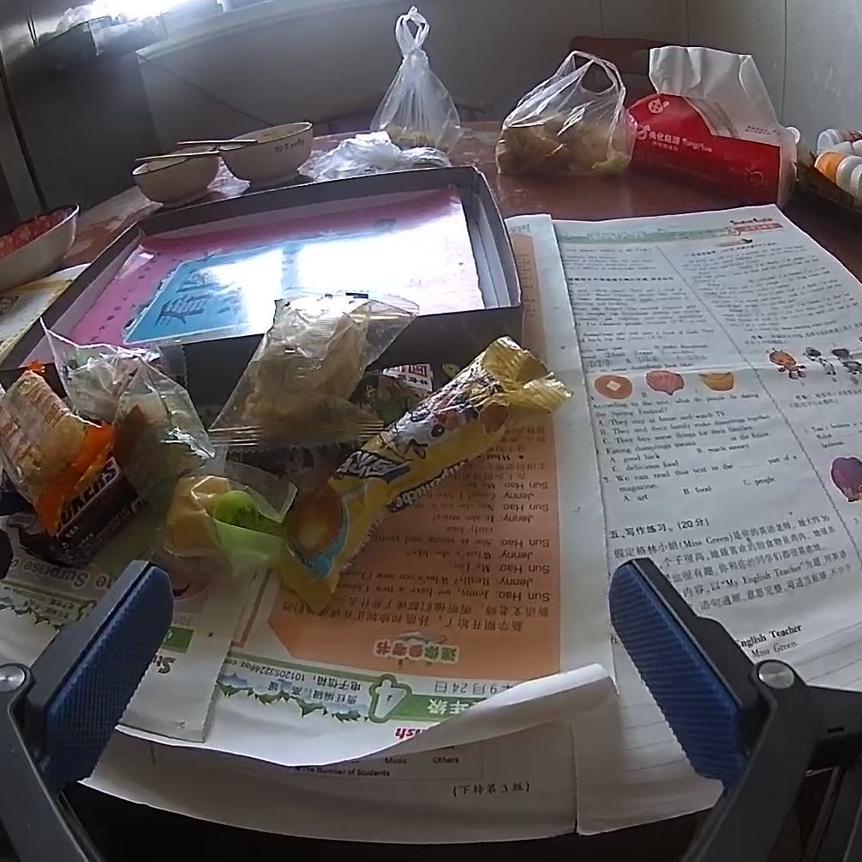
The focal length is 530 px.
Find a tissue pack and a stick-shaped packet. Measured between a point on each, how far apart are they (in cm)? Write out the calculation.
Tissue pack: pixel (708, 143), depth ≈ 39.1 cm
Stick-shaped packet: pixel (425, 447), depth ≈ 16.6 cm
Difference in the image plane ≈ 39.8 cm
Depth difference = 39.1 - 16.6 = 22.5 cm
Distance = sqrt(difference in the image plane^2 + depth difference^2) = sqrt(39.8^2 + 22.5^2) = 45.7 cm
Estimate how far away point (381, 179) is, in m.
0.395
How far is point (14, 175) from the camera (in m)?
0.755
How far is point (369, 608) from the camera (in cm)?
16.6
